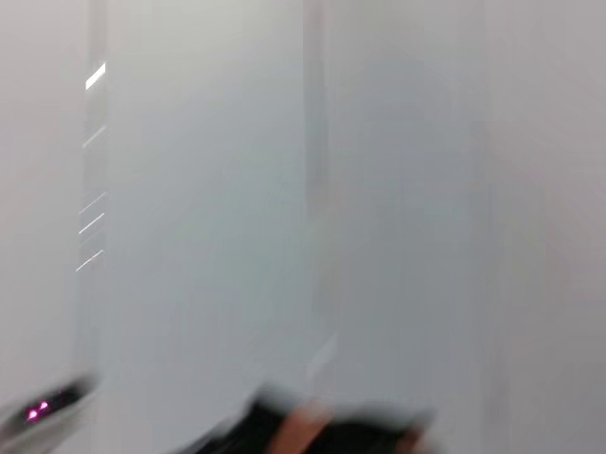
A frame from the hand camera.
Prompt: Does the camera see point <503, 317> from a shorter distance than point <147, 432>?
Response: Yes.

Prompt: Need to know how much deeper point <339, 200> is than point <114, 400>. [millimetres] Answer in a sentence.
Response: Along the optical axis, point <339, 200> is offset behind point <114, 400> by 152 mm.

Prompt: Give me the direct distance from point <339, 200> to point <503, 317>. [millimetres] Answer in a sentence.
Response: The segment joining point <339, 200> and point <503, 317> has a length of 400 mm.

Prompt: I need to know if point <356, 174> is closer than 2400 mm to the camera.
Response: Yes.

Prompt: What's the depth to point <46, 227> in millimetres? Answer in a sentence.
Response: Relative to the camera, point <46, 227> sits at a depth of 863 mm.

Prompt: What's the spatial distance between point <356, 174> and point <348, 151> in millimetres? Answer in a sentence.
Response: The 3D distance between point <356, 174> and point <348, 151> comes to 46 mm.

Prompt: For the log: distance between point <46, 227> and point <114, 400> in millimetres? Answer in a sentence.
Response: distance from point <46, 227> to point <114, 400> is roughly 279 mm

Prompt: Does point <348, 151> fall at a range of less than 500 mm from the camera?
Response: No.

